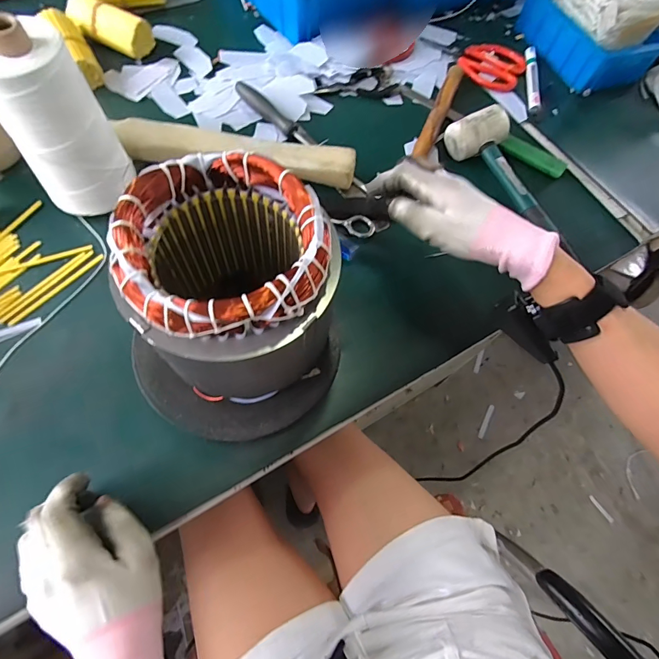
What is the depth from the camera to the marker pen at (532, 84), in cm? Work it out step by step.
Edge pixels: (530, 46), (535, 114)
Real size across the line of sight ≈ 10.3 cm
Apparent size = √((535 − 530)² + (114 − 46)²) = 68 px
Focal length ≈ 390 px
Distance from the camera = focal length × real size / apparent size = 390 × 10.3 / 68 = 59.1 cm
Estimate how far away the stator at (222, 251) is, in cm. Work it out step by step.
Edge pixels: (231, 151), (230, 399)
Real size across the line of sight ≈ 19.8 cm
Apparent size = √((231 − 230)² + (399 − 151)²) = 248 px
Distance from the camera = focal length × real size / apparent size = 390 × 19.8 / 248 = 31.1 cm
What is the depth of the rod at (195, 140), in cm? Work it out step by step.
Edge pixels: (117, 136), (355, 170)
Real size across the line of sight ≈ 28.7 cm
Apparent size = √((355 − 117)² + (170 − 136)²) = 240 px
Distance from the camera = focal length × real size / apparent size = 390 × 28.7 / 240 = 46.6 cm
